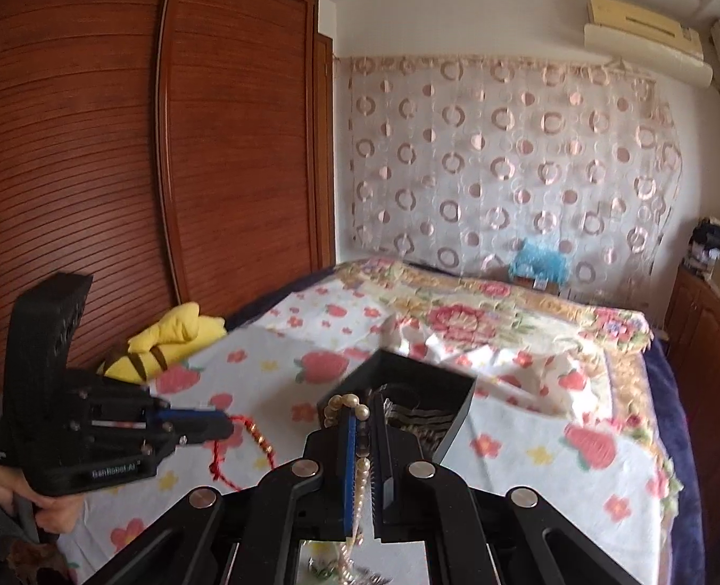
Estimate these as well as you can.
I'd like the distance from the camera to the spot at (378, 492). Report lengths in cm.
about 6.9 centimetres
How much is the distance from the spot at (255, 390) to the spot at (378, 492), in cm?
about 38.3 centimetres
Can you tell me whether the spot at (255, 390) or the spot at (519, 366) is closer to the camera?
the spot at (255, 390)
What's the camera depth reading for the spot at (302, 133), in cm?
about 127.2 centimetres
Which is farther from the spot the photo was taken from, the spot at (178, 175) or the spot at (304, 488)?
the spot at (178, 175)
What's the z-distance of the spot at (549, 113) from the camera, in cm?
about 150.2 centimetres
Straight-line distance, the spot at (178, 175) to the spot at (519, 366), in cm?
about 116.3 centimetres
